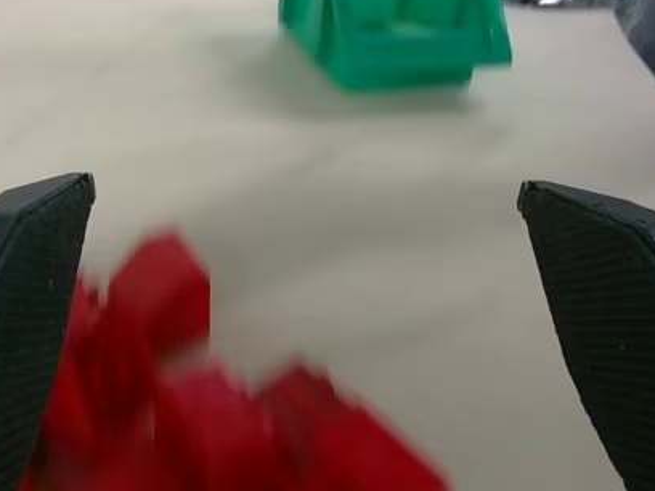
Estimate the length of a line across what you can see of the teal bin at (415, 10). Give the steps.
Actual size ≈ 18.6 cm
Edge pixels: (280, 13), (501, 9)
Apparent size = √((501 - 280)² + (13 - 9)²) = 221 px
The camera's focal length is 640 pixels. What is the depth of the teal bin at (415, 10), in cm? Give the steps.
Depth = focal length × actual size / apparent size = 640 × 18.6 / 221 = 53.9 cm
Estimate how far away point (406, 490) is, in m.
0.151
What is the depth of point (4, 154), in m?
0.337
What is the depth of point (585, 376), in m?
0.082
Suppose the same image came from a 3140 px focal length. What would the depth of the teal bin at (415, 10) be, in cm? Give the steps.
Depth = focal length × actual size / apparent size = 3140 × 18.6 / 221 = 264.3 cm
